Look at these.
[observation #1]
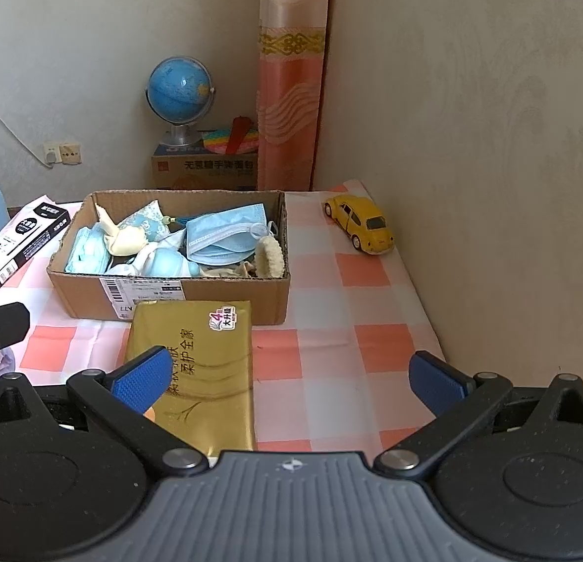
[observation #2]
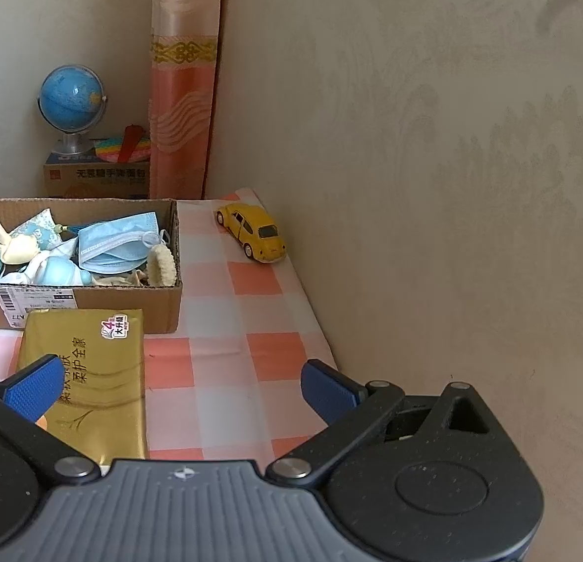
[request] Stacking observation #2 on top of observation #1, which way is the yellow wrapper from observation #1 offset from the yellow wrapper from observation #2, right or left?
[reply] right
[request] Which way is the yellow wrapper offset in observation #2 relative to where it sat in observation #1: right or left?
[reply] left
